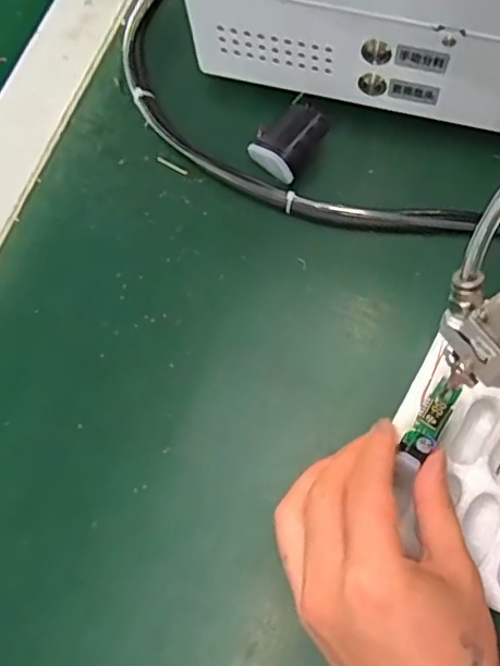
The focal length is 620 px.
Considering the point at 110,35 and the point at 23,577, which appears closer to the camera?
the point at 23,577

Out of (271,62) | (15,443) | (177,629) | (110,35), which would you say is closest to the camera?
(177,629)

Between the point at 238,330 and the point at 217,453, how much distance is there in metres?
0.071

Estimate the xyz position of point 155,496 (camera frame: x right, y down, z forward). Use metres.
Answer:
(-0.048, 0.087, 0.332)

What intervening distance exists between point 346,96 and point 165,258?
152mm

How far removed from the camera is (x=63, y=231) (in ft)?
1.292

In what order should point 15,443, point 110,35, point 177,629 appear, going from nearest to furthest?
point 177,629 < point 15,443 < point 110,35

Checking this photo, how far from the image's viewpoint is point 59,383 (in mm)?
358

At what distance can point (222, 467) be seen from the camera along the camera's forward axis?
33.4 cm

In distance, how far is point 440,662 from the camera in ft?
0.733

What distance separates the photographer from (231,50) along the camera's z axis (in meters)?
0.386

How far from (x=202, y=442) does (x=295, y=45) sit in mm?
234

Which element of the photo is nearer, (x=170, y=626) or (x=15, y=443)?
(x=170, y=626)

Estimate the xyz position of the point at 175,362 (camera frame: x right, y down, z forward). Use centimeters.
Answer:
(-4.0, 1.7, 35.6)

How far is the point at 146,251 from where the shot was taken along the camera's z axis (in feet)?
1.263

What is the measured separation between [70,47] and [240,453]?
30.1 cm

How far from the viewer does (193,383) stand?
0.351m

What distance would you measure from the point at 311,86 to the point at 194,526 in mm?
272

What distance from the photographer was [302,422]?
0.340 metres

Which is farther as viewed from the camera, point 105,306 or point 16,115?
point 16,115

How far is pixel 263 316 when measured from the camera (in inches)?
14.25

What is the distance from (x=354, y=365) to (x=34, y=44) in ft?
0.981

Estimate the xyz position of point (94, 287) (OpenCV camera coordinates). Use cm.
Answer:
(-8.9, -2.6, 37.8)
